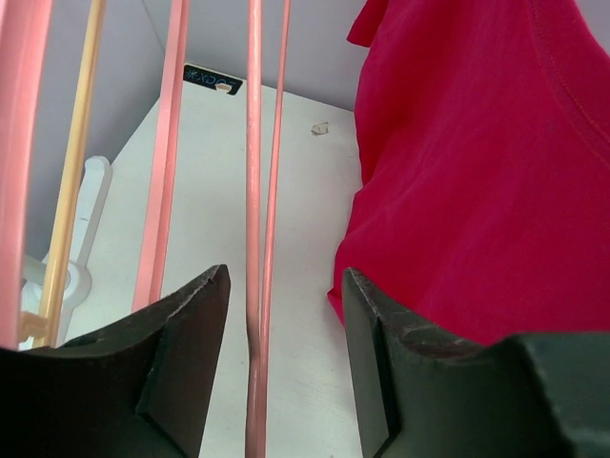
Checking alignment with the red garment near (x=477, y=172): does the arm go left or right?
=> With the gripper as reference, the red garment near (x=477, y=172) sits to the right.
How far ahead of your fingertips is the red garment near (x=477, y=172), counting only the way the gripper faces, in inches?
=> Only counting the approach direction, the red garment near (x=477, y=172) is forward of the fingertip plane by 3.4 in.
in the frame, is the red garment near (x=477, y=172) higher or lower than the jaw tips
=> In the frame, the red garment near (x=477, y=172) appears higher than the jaw tips.
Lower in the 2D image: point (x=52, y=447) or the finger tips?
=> Point (x=52, y=447) is lower in the 2D image.
